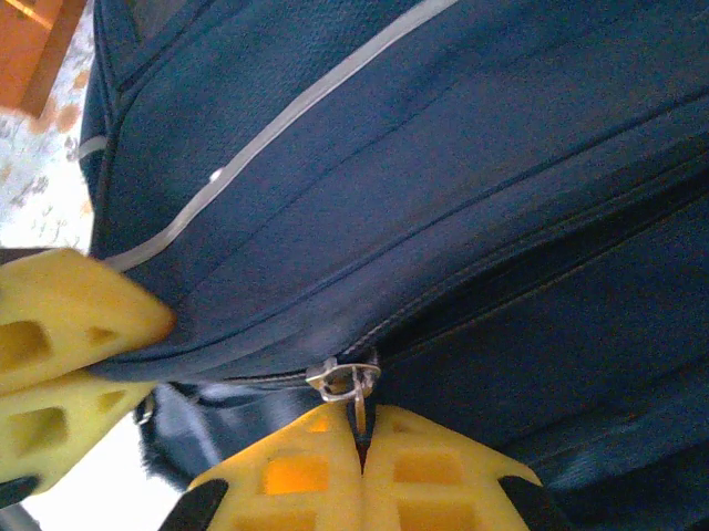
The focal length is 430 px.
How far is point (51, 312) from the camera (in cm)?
9.3
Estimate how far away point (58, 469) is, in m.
0.10
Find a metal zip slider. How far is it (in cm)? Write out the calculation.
Position in the image: (346, 382)
Edges: (336, 401), (376, 359)
Apparent span = √((376 − 336)² + (401 − 359)²) = 58 px
True span ≈ 1.1 cm
Distance = focal length × true span / apparent span = 430 × 1.1 / 58 = 8.2 cm
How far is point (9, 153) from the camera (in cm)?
41.7
